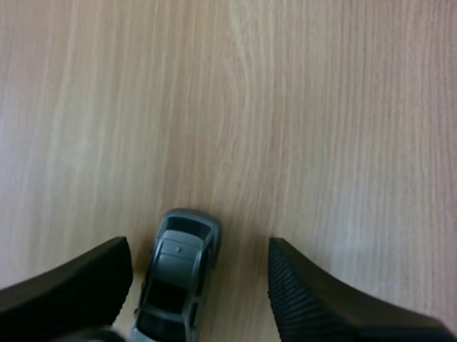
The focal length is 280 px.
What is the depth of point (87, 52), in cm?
13.0
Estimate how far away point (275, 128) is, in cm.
12.4
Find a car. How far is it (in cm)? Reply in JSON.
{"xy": [176, 284], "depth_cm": 10.0}
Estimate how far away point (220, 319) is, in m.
0.12
